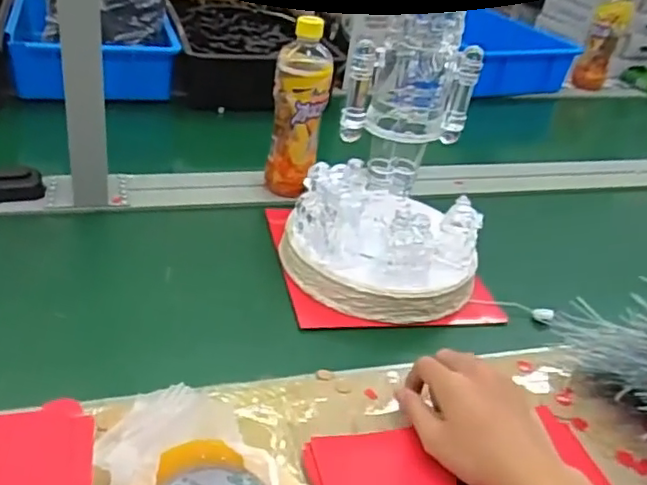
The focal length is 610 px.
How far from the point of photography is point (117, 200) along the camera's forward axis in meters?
0.72

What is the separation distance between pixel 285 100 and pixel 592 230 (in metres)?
0.89

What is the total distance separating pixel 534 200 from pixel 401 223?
89.1 centimetres

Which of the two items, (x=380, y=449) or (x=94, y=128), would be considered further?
(x=94, y=128)

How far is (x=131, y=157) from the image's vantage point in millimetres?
1049

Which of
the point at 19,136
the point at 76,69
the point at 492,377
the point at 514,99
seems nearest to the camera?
the point at 492,377

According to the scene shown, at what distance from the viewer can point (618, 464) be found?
0.50 m

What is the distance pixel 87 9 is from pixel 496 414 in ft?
1.79

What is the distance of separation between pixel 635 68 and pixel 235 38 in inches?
39.13

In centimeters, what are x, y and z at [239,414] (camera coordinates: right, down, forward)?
(-6.6, 13.6, 47.3)

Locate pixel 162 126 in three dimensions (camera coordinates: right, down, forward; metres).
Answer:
(-0.285, -0.205, 1.055)

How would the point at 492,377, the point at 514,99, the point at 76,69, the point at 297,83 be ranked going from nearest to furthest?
the point at 492,377
the point at 76,69
the point at 297,83
the point at 514,99

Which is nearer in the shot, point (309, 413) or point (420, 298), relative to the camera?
point (309, 413)

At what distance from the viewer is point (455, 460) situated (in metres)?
0.42

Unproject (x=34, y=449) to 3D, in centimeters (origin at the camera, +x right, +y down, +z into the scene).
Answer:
(-16.8, 12.1, 33.8)

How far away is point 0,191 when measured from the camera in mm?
689

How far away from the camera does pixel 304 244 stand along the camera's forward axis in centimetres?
64.0

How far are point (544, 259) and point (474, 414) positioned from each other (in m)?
1.05

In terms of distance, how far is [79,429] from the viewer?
1.168ft

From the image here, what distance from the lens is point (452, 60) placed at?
1.976 feet

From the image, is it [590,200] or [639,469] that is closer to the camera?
[639,469]

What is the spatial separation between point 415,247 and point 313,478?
0.818 ft

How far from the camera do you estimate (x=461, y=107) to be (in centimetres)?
62.6
